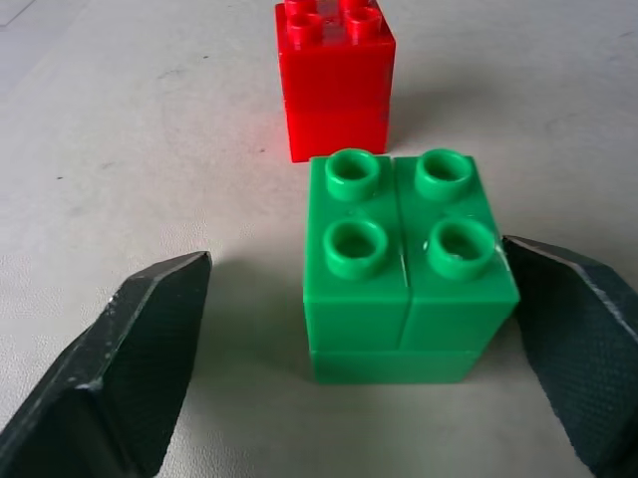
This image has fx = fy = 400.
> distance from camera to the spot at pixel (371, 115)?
Approximately 11.5 cm.
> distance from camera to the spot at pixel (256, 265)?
Approximately 10.4 cm.
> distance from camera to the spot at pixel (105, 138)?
Approximately 14.3 cm.
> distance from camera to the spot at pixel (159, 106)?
Approximately 15.3 cm.
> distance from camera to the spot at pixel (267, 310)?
Approximately 9.6 cm.
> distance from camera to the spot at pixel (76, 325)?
Approximately 9.7 cm.
